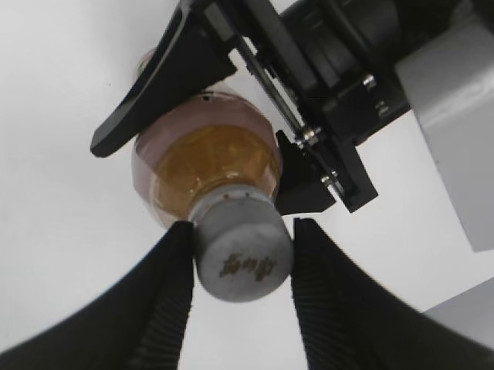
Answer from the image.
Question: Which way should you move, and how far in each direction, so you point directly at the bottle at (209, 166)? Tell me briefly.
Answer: 1.2 cm to the left and 2.0 cm up.

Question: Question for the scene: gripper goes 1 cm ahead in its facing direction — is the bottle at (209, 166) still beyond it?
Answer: yep

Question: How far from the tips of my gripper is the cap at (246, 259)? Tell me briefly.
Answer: Close to 1.5 cm.

